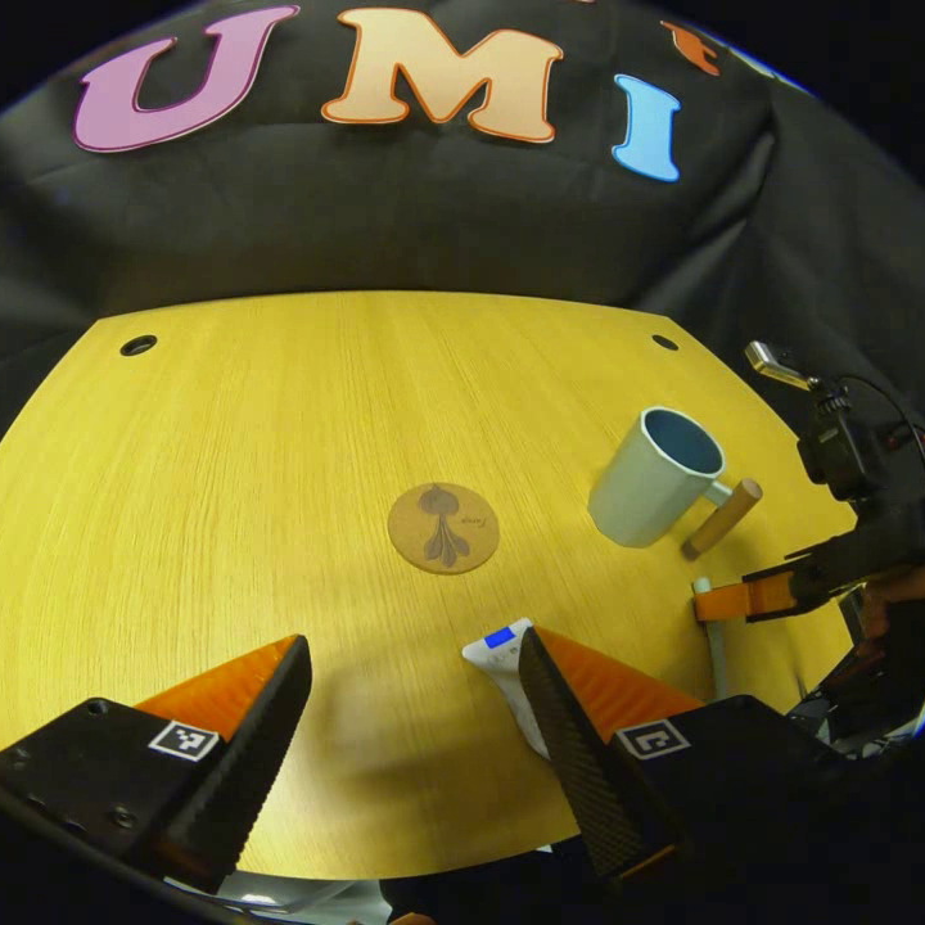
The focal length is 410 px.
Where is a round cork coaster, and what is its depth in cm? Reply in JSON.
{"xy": [442, 527], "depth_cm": 26.2}
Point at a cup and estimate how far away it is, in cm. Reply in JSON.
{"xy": [655, 475], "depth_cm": 21.5}
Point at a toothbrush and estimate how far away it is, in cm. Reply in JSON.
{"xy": [713, 636], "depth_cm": 20.3}
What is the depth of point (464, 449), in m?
0.320
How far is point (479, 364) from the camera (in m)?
0.423
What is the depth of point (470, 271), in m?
0.604
